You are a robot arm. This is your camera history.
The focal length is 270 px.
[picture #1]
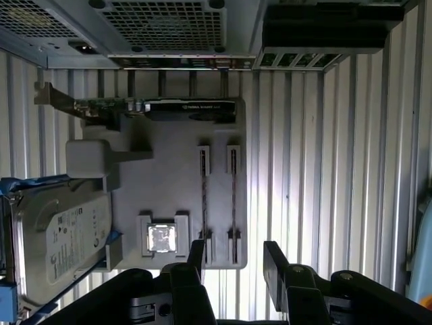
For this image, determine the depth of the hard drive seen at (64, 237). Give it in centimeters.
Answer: 24.3 cm.
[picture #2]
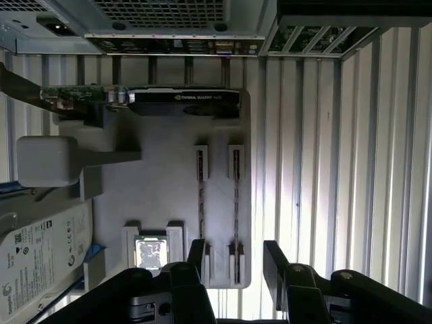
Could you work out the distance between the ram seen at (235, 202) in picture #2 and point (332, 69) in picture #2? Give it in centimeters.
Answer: 17.4 cm.
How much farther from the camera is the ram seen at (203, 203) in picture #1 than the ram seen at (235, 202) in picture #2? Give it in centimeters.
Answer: 4.9 cm.
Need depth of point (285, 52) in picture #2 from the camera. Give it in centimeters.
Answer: 25.9 cm.
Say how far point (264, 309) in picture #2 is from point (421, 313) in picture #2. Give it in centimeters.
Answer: 24.8 cm.
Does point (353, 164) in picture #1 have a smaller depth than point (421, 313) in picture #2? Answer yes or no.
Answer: No.
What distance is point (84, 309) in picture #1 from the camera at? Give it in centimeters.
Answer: 8.3 cm.
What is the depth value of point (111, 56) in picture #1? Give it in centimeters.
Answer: 27.7 cm.
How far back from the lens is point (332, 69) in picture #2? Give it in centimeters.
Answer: 28.0 cm.
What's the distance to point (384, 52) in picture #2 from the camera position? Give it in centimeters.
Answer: 27.8 cm.
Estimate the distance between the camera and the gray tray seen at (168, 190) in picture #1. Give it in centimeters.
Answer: 33.5 cm.
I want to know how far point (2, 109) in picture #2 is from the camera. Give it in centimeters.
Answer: 29.0 cm.
